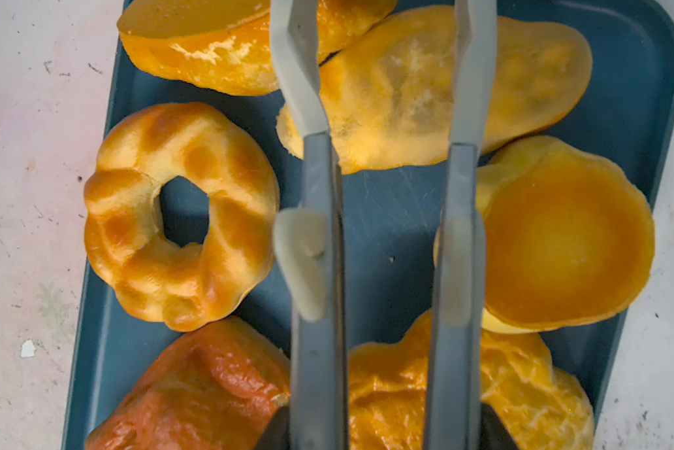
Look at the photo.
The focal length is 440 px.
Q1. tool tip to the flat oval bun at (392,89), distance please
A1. approximately 11.3 centimeters

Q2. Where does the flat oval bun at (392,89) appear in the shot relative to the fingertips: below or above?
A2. above

